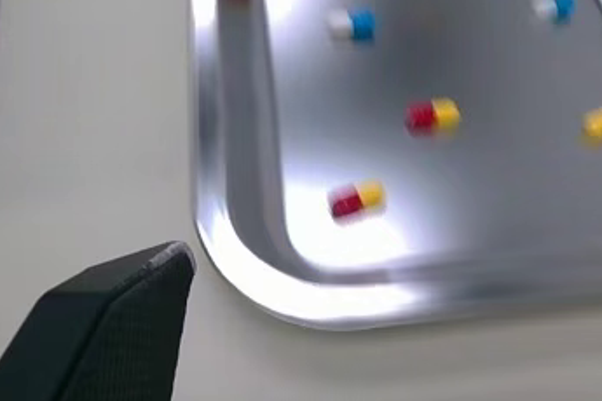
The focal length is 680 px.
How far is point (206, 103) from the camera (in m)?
0.236
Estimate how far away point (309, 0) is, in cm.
30.1
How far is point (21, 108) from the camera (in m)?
0.261
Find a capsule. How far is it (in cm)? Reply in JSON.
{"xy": [362, 197], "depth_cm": 24.1}
